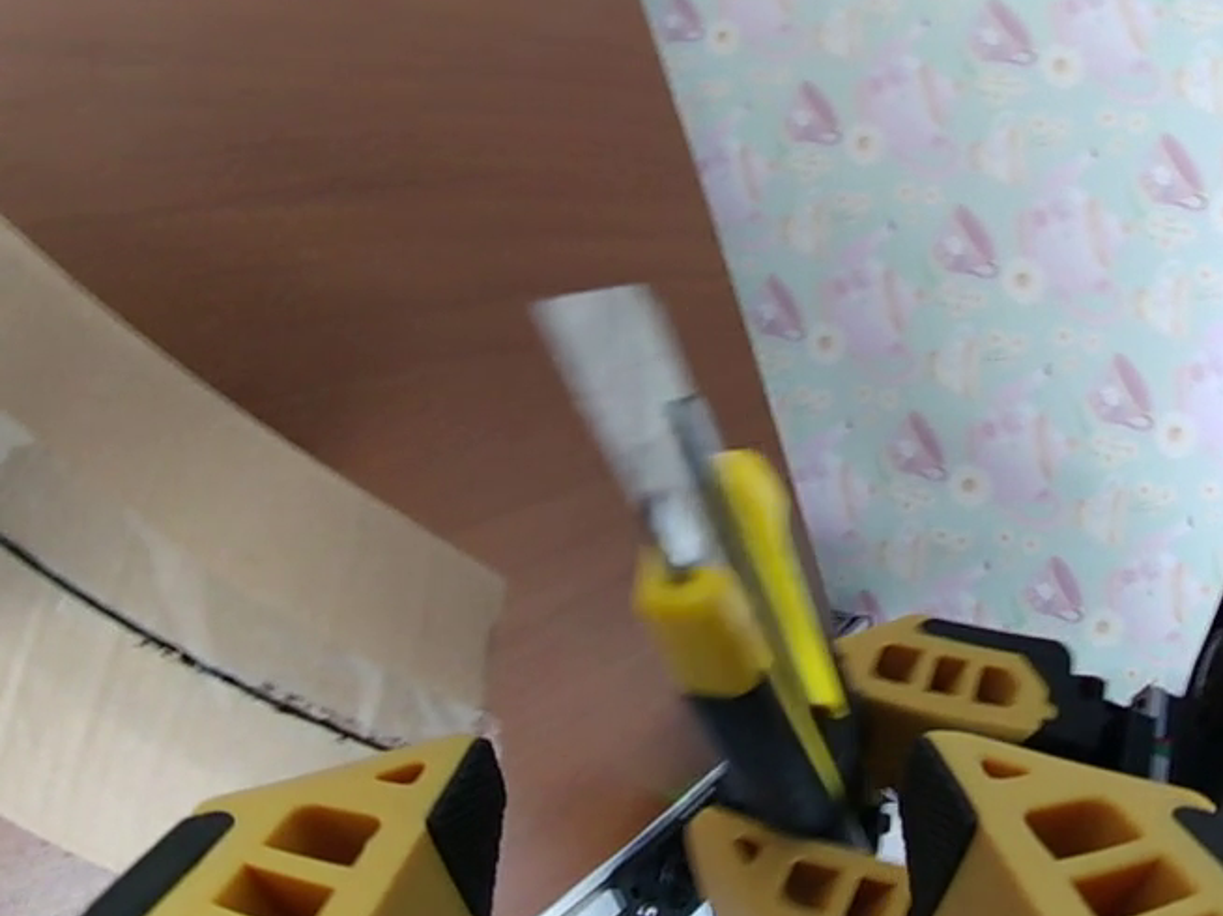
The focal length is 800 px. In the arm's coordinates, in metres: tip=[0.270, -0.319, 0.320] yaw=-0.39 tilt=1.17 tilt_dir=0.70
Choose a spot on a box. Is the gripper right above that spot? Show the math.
Box: at (169, 571)
Going straight down, the gripper lands at: (333, 723)
Offset right in the image ≈ -0.049 m
Offset up in the image ≈ 0.029 m
Image right, in the arm's axes = (cos(yaw), sin(yaw)) = (cos(-0.39), sin(-0.39)) = (0.925, -0.380)
Image up, in the arm's axes = (-sin(yaw), cos(yaw)) = (0.380, 0.925)
Move = offset right × image right + offset up × image up = -0.049 × (0.925, -0.380) + 0.029 × (0.380, 0.925) = (-0.034, 0.045) m
New position = tip + move = (0.270, -0.319) + (-0.034, 0.045) = (0.236, -0.274) m
Distance to move = √((-0.034)² + 0.045²) = 0.056 m
Lined up (within 0.02 m)? 0.056 ≥ 0.02, so no
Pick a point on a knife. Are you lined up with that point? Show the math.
Knife: at (720, 589)
Going straight down, the gripper lands at: (333, 723)
Offset right in the image ≈ -0.002 m
Offset up in the image ≈ 0.022 m
Image right, in the arm's axes = (cos(yaw), sin(yaw)) = (cos(-0.39), sin(-0.39)) = (0.925, -0.380)
Image up, in the arm's axes = (-sin(yaw), cos(yaw)) = (0.380, 0.925)
Move = offset right × image right + offset up × image up = -0.002 × (0.925, -0.380) + 0.022 × (0.380, 0.925) = (0.007, 0.021) m
New position = tip + move = (0.270, -0.319) + (0.007, 0.021) = (0.277, -0.298) m
Distance to move = √(0.007² + 0.021²) = 0.022 m
Lined up (within 0.02 m)? 0.022 ≥ 0.02, so no
